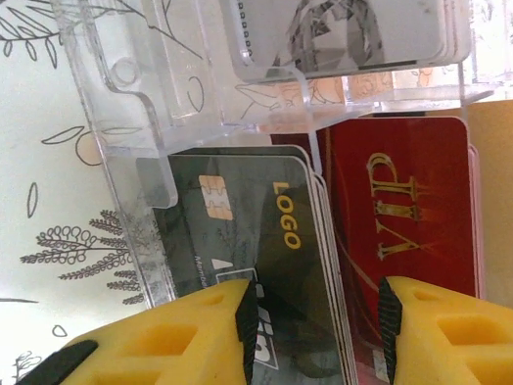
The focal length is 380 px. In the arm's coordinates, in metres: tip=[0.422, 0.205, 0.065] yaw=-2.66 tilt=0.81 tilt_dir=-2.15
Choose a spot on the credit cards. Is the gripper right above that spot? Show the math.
Credit cards: pixel (293, 210)
Where the gripper would land: (319, 295)
Offset right in the image ~ -0.013 m
Offset up in the image ~ 0.024 m
Image right, in the arm's axes = (cos(yaw), sin(yaw)) = (cos(-2.66), sin(-2.66)) = (-0.886, -0.463)
Image up, in the arm's axes = (-sin(yaw), cos(yaw)) = (0.463, -0.886)
Move = offset right * image right + offset up * image up = -0.013 * (-0.886, -0.463) + 0.024 * (0.463, -0.886) = (0.023, -0.015) m
Target = tip + move = (0.422, 0.205) + (0.023, -0.015) = (0.445, 0.190) m
Distance to move = sqrt(0.023**2 + (-0.015)**2) = 0.027 m
Lined up (within 0.02 m)? 0.027 >= 0.02, so no
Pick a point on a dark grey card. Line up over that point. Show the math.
Dark grey card: pixel (248, 228)
Where the gripper would land: (319, 295)
Offset right in the image ~ -0.016 m
Offset up in the image ~ 0.019 m
Image right, in the arm's axes = (cos(yaw), sin(yaw)) = (cos(-2.66), sin(-2.66)) = (-0.886, -0.463)
Image up, in the arm's axes = (-sin(yaw), cos(yaw)) = (0.463, -0.886)
Move = offset right * image right + offset up * image up = -0.016 * (-0.886, -0.463) + 0.019 * (0.463, -0.886) = (0.023, -0.009) m
Target = tip + move = (0.422, 0.205) + (0.023, -0.009) = (0.445, 0.196) m
Distance to move = sqrt(0.023**2 + (-0.009)**2) = 0.025 m
Already lined up (within 0.02 m)? 0.025 >= 0.02, so no
